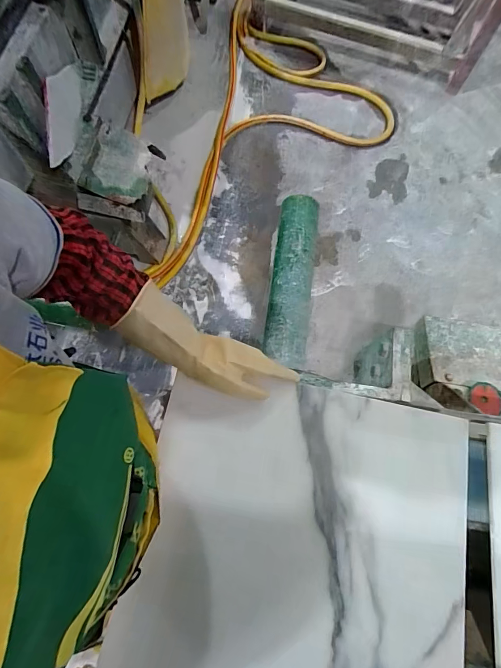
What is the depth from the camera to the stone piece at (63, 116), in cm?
102.5
